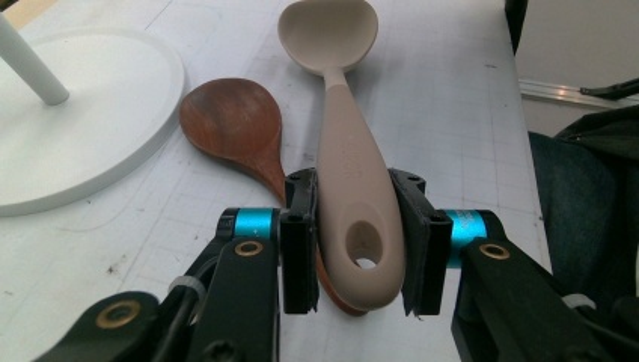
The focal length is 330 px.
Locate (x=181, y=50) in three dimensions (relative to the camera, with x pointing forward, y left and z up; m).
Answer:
(0.322, 0.136, 0.129)

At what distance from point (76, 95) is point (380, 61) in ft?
0.878

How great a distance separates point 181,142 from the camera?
25.5cm

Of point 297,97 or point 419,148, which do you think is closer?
point 419,148

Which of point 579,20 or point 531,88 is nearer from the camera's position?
point 531,88

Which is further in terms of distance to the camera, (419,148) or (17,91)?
(17,91)

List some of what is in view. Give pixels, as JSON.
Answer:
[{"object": "handle", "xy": [342, 151]}]

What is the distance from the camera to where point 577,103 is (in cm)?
121.5

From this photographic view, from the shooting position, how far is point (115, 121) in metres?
0.254

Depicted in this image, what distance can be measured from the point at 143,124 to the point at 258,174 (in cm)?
10.6

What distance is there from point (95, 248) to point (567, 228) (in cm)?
38.8

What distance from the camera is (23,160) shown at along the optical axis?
0.233 m

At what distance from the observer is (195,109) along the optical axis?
0.256 meters

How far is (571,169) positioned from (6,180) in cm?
48.0

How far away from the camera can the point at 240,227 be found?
0.075 m

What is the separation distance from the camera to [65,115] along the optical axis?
0.259 m

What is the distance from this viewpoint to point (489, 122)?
264mm

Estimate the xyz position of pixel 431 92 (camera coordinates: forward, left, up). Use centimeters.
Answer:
(28.5, -9.8, 7.7)
